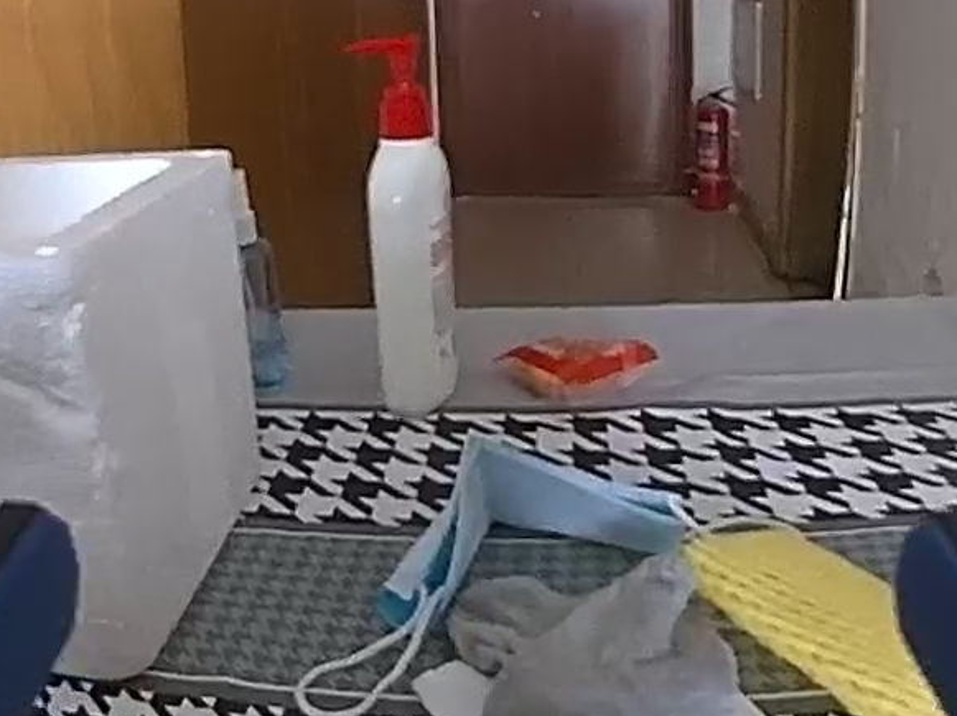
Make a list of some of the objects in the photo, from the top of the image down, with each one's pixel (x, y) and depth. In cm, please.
white pump bottle: [409, 180]; 51.3 cm
red fire extinguisher: [712, 185]; 383.4 cm
clear spray bottle: [269, 351]; 58.3 cm
red snack packet: [555, 367]; 55.2 cm

